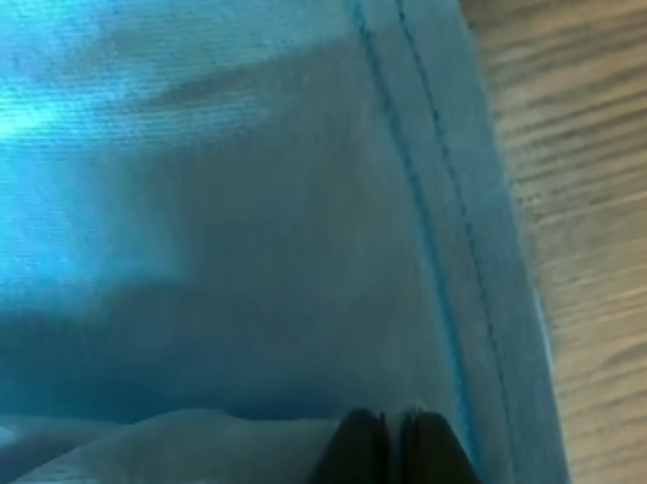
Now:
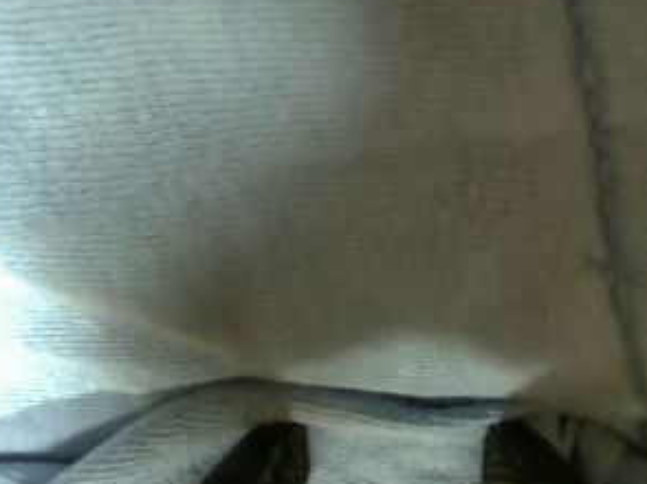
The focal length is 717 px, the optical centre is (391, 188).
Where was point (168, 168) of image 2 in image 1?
[127, 61]
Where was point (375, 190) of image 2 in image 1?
[249, 69]
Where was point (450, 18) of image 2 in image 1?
out of view
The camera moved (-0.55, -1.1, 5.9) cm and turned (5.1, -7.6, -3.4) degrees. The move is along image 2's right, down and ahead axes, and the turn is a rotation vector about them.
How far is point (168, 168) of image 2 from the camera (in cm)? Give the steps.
Match in image 1: (127, 61)
Lens distortion: small
Without the rotation = (127, 61) rotated by (-5.1, 7.6, 3.4) degrees = (239, 118)
Shift in x = 239 - 168 = 71 px
Pixels from centre = 239 - 391 = -152 px
Depth = (focal length × move right - pixels from centre × move ahead) / shift = (717 × (-0.55) - (-152) × 5.9) / 71 = (-394.35 - (-896.8)) / 71 = 502.45 / 71 = 7.1 cm
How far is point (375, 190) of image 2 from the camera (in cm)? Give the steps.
Match in image 1: (249, 69)
Lens distortion: small
Without the rotation = (249, 69) rotated by (-5.1, 7.6, 3.4) degrees = (352, 130)
Shift in y = 130 - 190 = -60 px
Pixels from centre = 130 - 188 = -58 px
Depth = (focal length × move down - pixels from centre × move ahead) / shift = (717 × (-1.1) - (-58) × 5.9) / (-60) = (-788.7 - (-342.2)) / (-60) = -446.5 / (-60) = 7.4 cm
